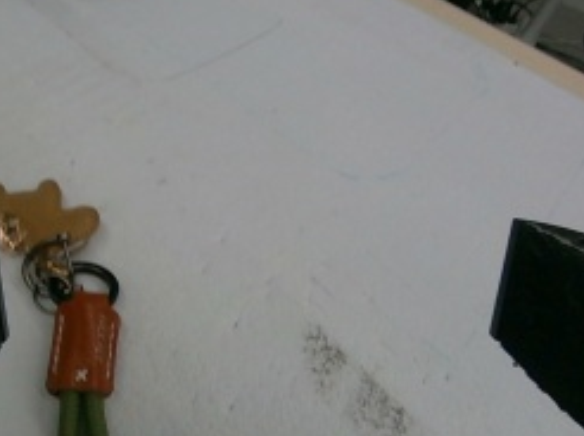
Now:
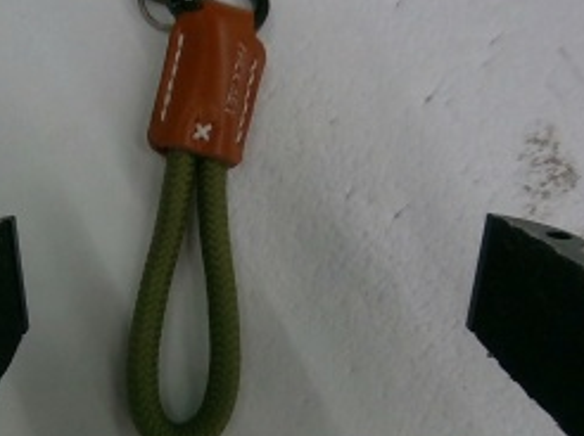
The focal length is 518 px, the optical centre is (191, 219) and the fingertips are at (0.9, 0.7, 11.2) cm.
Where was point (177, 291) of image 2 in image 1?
out of view
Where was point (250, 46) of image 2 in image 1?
[108, 314]
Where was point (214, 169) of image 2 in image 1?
[94, 399]
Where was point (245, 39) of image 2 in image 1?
[104, 311]
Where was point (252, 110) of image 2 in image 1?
[115, 355]
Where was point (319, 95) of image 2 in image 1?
[162, 337]
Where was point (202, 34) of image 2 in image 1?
[76, 312]
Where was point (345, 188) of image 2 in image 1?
[191, 395]
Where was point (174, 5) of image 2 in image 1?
[56, 298]
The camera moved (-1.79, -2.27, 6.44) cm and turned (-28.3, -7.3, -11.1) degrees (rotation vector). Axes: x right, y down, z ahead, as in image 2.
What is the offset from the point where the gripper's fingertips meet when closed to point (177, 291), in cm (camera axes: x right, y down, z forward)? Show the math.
In image 1: out of view, so can't triangulate
Depth by eye ~ 12.5 cm
Right of the camera = (x - centre x) * depth / focal length = (177 - 191) * 12.5 / 518 = -0.3 cm
Down from the camera = (y - centre y) * depth / focal length = (291 - 219) * 12.5 / 518 = 1.7 cm
Offset = (right, down, depth) - fingertips = (-0.3, 1.7, 12.5) - (0.9, 0.7, 11.2) = (-1.2, 1.0, 1.3) cm
If I closed now, would that point be between the fingertips? maybe
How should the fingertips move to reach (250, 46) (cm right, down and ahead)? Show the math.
In image 1: (108, 314)
Lens distortion: small
With the camera's turn undone = (108, 314) rotated by (28.3, 7.3, 11.1) degrees = (182, 41)
Parallax in x = 182 - 250 = -68 px
Pixels from centre = 182 - 191 = -9 px
Depth = (focal length * move right - pixels from centre * move ahead) / parallax = (518 * (-1.79) - (-9) * 6.44) / (-68) = (-927.22 - (-57.96)) / (-68) = -869.26 / (-68) = 12.8 cm
Right of the camera = (x - centre x) * depth / focal length = (250 - 191) * 12.8 / 518 = 1.5 cm
Down from the camera = (y - centre y) * depth / focal length = (46 - 219) * 12.8 / 518 = -4.3 cm
Offset = (right, down, depth) - fingertips = (1.5, -4.3, 12.8) - (0.9, 0.7, 11.2) = (0.6, -5.0, 1.6) cm
If I closed now, would that point be between the fingertips? no
